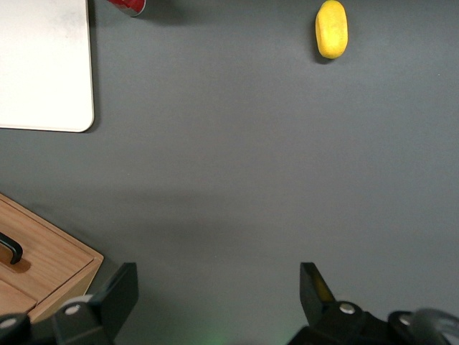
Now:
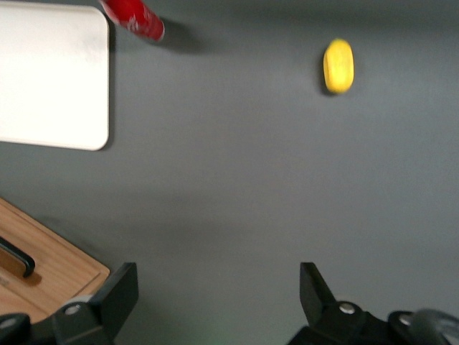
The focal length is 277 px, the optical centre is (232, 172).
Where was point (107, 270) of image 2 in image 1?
[101, 257]
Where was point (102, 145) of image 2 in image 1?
[88, 126]
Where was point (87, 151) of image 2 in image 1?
[72, 132]
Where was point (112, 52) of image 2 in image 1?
[92, 27]
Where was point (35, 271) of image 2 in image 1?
[23, 257]
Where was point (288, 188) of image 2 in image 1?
[283, 163]
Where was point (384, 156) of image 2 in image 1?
[384, 124]
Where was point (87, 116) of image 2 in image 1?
[71, 97]
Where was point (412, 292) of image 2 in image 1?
[418, 268]
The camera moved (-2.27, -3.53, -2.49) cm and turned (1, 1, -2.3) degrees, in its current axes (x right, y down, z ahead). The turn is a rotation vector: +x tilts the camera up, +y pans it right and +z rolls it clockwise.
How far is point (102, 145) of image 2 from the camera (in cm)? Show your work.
In image 1: (88, 126)
Lens distortion: small
Without the rotation = (88, 126) rotated by (-1, -1, 2.3) degrees = (84, 125)
Parallax in y = 125 - 145 = -20 px
Pixels from centre = 125 - 172 = -47 px
Depth = (focal length * move down - pixels from centre * move ahead) / parallax = (277 * (-3.53) - (-47) * (-2.49)) / (-20) = (-977.81 - 117.03) / (-20) = -1094.84 / (-20) = 54.7 cm
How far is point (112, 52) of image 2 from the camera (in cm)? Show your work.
In image 1: (92, 27)
Lens distortion: small
Without the rotation = (92, 27) rotated by (-1, -1, 2.3) degrees = (93, 26)
Parallax in y = 26 - 52 = -26 px
Pixels from centre = 26 - 172 = -146 px
Depth = (focal length * move down - pixels from centre * move ahead) / parallax = (277 * (-3.53) - (-146) * (-2.49)) / (-26) = (-977.81 - 363.54) / (-26) = -1341.35 / (-26) = 51.6 cm
